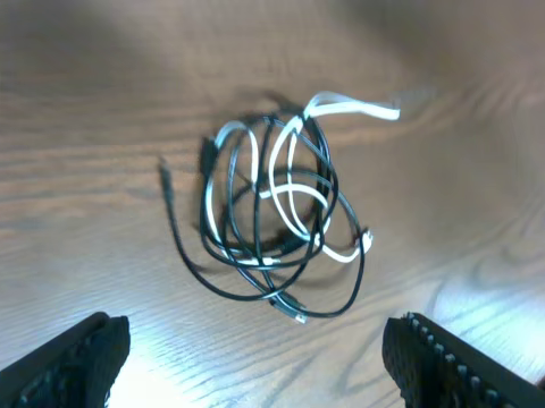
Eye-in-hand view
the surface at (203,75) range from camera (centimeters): 32
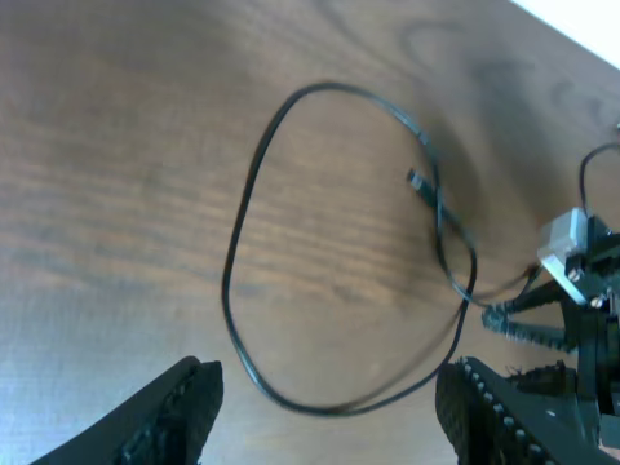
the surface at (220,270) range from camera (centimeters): 30
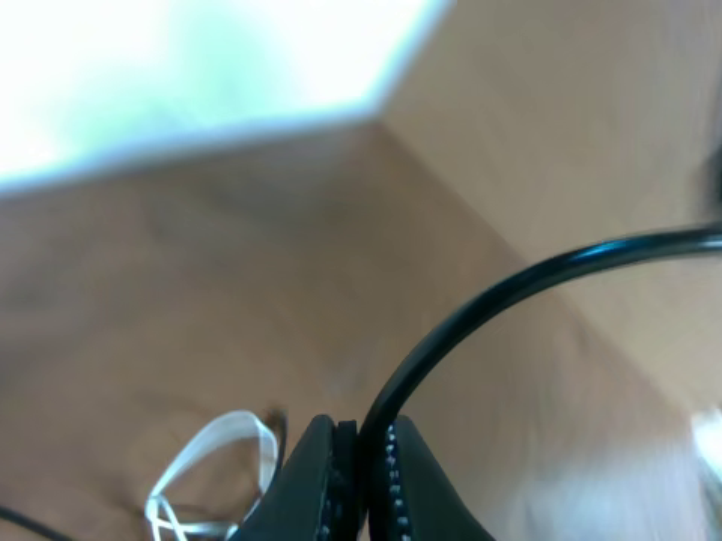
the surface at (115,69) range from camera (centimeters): 40
